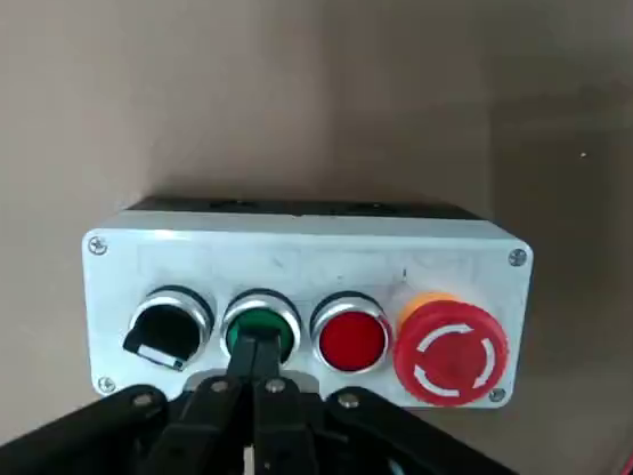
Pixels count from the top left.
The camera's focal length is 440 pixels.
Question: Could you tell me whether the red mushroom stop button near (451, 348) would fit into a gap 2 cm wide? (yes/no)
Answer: no

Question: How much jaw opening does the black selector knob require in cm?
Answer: 2.7 cm

